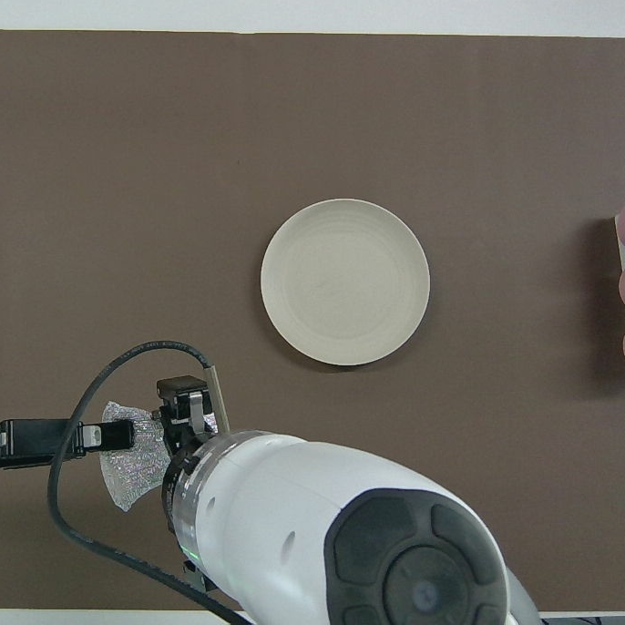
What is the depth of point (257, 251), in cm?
86.5
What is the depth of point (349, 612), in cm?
20.7
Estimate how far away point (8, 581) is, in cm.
81.4
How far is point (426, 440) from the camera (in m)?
0.838
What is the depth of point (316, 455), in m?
0.263
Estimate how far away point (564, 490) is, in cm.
82.9
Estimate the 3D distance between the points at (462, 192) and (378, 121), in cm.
15.5
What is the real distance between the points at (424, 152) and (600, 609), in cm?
65.0
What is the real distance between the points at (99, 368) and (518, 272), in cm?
58.9
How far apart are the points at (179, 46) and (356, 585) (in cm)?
82.9
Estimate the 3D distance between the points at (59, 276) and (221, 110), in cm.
32.7
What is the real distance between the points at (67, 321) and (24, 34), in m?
0.417
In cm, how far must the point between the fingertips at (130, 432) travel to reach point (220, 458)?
21.6
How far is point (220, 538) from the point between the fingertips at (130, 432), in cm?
24.8
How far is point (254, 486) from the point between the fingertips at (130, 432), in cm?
27.4
